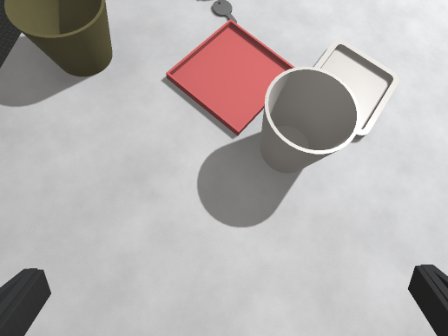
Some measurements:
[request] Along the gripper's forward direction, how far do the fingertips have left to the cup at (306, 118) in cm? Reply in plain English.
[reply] About 23.8 cm.
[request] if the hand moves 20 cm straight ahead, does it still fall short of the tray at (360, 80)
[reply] Yes.
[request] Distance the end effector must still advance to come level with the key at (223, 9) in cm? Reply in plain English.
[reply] About 36.5 cm along the axis.
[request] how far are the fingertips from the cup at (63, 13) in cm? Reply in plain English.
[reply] About 35.3 cm from the cup at (63, 13).
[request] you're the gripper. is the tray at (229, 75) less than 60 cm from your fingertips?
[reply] Yes.
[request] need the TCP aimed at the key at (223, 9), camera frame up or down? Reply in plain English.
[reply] Up, in the image.
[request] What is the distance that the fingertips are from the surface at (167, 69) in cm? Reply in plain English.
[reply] About 30.7 cm straight-line.
